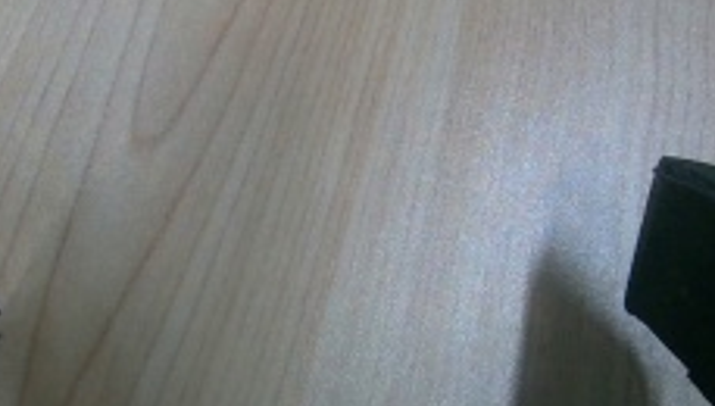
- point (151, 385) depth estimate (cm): 10
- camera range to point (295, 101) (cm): 12
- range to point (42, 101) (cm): 11
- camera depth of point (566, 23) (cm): 13
